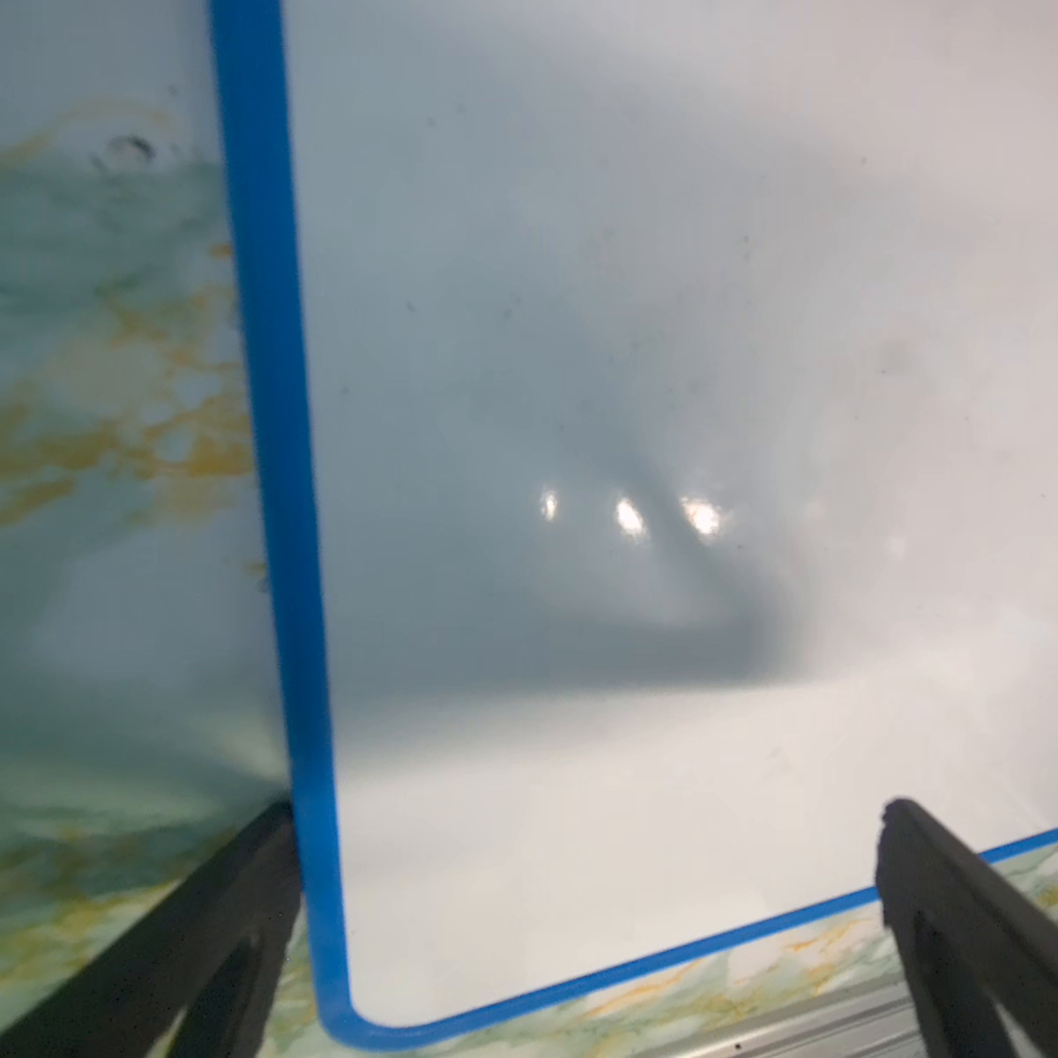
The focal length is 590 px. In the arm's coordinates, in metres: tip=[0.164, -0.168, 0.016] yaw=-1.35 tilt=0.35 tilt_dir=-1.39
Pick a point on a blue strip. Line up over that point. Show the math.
Blue strip: at (271, 346)
Where the gripper would land: (562, 787)
Gap right in the picture ≈ -0.030 m
Gap up in the picture ≈ 0.073 m
Picture right, in the arm's axes = (cos(yaw), sin(yaw)) = (cos(-1.35), sin(-1.35)) = (0.219, -0.976)
Picture up, in the arm's axes = (-sin(yaw), cos(yaw)) = (0.976, 0.219)
Move = gap right × picture right + gap up × picture up = -0.030 × (0.219, -0.976) + 0.073 × (0.976, 0.219) = (0.065, 0.045) m
Goal = tip + move = (0.164, -0.168) + (0.065, 0.045) = (0.229, -0.123) m
Length of the move = √(0.065² + 0.045²) = 0.079 m
Lined up before moving (within 0.02 m)? 0.079 ≥ 0.02, so no
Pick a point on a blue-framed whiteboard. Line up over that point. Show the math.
Blue-framed whiteboard: at (800, 475)
Where the gripper would land: (562, 787)
Gap right in the picture ≈ 0.038 m
Gap up in the picture ≈ 0.051 m
Picture right, in the arm's axes = (cos(yaw), sin(yaw)) = (cos(-1.35), sin(-1.35)) = (0.219, -0.976)
Picture up, in the arm's axes = (-sin(yaw), cos(yaw)) = (0.976, 0.219)
Move = gap right × picture right + gap up × picture up = 0.038 × (0.219, -0.976) + 0.051 × (0.976, 0.219) = (0.058, -0.026) m
Goal = tip + move = (0.164, -0.168) + (0.058, -0.026) = (0.222, -0.194) m
Length of the move = √(0.058² + (-0.026)²) = 0.064 m
Lined up before moving (within 0.02 m)? 0.064 ≥ 0.02, so no
